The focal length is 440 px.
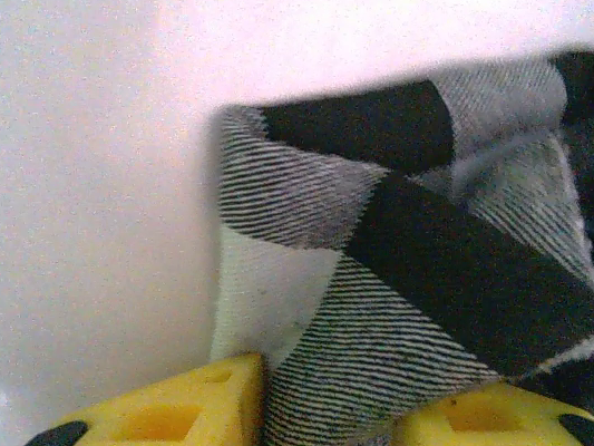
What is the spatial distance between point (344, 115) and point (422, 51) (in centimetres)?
2.3

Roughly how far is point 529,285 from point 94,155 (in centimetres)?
6.7

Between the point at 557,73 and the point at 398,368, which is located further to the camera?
the point at 557,73

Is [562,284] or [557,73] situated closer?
[562,284]

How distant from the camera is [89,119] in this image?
0.216 feet

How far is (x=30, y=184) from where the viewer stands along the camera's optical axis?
65mm

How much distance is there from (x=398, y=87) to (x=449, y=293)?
0.045 m

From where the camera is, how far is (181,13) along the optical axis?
0.067 m

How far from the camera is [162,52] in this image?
0.067m

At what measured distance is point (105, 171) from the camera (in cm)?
6.9

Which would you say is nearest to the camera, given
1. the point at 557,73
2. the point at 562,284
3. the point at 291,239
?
the point at 562,284

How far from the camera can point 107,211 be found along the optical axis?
72 millimetres

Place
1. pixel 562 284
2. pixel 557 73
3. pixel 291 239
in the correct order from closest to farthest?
pixel 562 284
pixel 291 239
pixel 557 73

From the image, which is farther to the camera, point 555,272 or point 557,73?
point 557,73

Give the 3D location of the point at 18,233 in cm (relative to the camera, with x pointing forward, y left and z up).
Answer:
(6.7, 4.2, -0.2)

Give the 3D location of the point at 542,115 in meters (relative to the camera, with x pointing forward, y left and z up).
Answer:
(0.104, -0.060, 0.026)

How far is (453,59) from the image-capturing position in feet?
0.305

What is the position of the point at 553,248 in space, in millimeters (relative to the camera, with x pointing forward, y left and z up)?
(70, -42, -4)

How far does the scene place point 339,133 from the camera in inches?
3.25

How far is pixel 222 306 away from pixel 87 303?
0.93 inches

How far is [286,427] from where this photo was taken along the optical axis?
0.252ft

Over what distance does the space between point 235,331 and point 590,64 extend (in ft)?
0.365

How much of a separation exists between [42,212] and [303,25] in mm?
52
